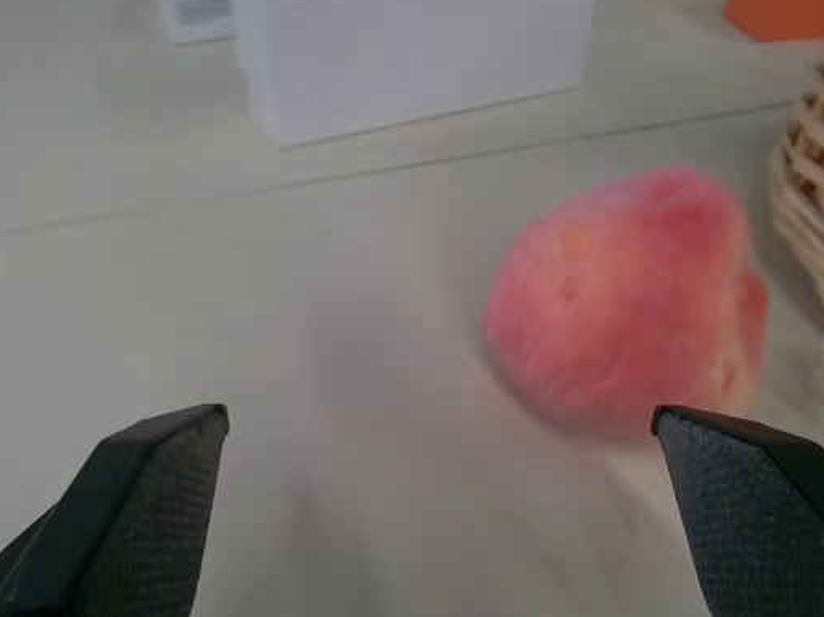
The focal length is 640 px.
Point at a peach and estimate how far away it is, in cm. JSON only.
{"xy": [628, 299], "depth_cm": 13.6}
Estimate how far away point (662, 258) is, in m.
0.135
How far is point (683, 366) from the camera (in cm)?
13.5
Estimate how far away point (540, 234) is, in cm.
15.4
